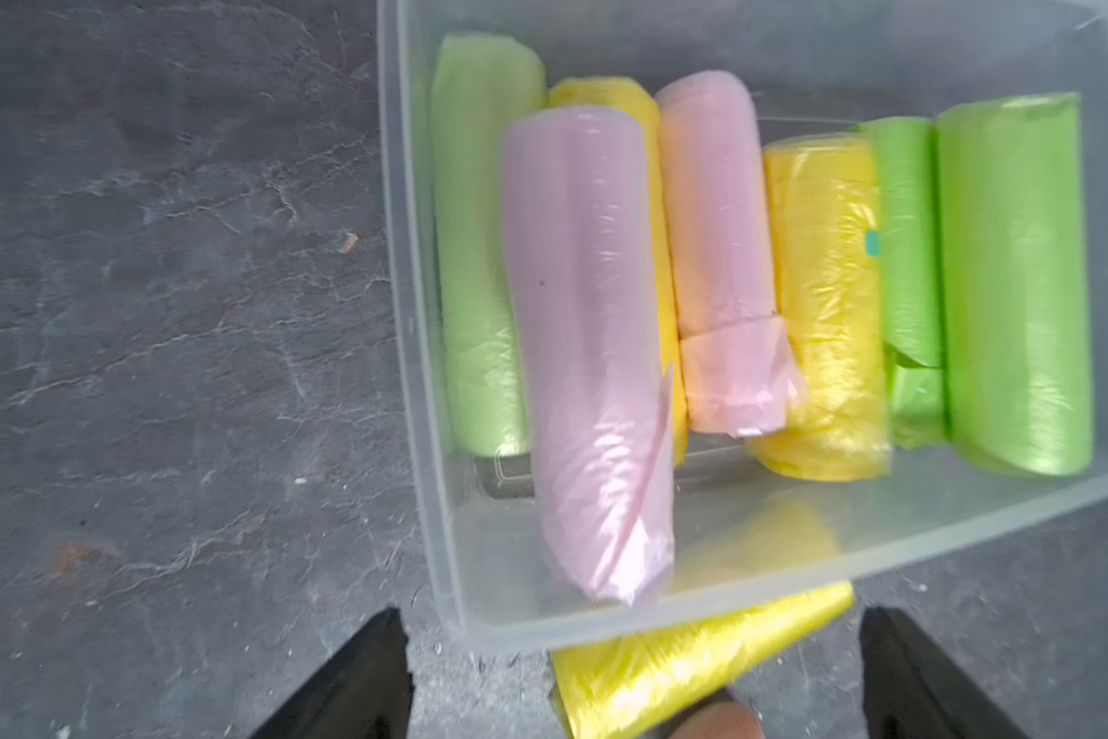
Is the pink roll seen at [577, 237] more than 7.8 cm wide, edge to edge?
no
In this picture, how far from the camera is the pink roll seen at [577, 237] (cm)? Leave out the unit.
16.8
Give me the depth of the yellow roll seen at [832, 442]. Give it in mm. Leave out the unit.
235
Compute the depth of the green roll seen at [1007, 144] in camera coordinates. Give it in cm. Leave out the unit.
22.8
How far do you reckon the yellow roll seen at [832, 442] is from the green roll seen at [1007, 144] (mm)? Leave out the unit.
132
